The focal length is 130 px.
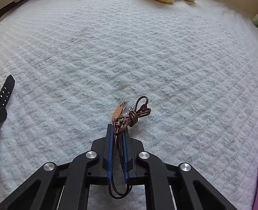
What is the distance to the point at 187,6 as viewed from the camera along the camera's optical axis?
0.322 metres

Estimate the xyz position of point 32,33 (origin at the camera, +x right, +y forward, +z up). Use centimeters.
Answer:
(-22.9, 22.4, 17.2)

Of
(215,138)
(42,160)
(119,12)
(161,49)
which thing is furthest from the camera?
(119,12)

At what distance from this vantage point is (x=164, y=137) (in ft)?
0.422

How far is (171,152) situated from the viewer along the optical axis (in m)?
0.122

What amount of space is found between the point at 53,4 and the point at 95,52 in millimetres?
399

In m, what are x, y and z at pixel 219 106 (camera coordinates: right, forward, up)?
(0.120, 0.149, -0.004)

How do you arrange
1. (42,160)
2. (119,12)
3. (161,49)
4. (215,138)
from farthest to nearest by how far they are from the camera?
1. (119,12)
2. (161,49)
3. (215,138)
4. (42,160)

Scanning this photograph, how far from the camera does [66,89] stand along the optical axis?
152 millimetres

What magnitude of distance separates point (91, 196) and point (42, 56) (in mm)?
222

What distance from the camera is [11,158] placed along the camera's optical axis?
102 millimetres

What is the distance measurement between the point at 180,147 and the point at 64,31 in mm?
284

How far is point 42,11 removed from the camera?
303 mm

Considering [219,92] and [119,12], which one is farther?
[119,12]

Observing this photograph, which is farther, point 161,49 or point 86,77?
point 161,49

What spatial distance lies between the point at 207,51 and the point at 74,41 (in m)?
0.244

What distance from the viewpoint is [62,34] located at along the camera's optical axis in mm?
213

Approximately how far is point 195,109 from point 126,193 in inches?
4.58

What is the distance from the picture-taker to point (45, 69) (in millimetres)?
167

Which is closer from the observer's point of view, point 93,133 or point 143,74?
point 93,133

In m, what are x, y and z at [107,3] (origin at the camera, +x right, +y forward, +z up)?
(-0.052, 0.287, 0.277)

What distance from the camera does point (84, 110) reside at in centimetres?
13.9

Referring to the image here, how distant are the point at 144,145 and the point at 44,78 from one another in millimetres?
159
